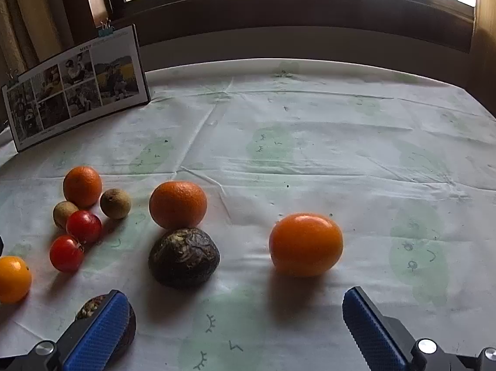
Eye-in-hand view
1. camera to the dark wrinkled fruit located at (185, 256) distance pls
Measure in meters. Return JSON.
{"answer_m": 0.147}
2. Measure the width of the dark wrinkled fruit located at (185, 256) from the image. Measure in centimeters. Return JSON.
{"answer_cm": 4.2}
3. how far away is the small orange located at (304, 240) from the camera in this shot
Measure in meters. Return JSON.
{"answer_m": 0.135}
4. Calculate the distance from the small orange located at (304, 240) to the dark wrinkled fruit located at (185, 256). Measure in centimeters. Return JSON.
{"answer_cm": 6.5}
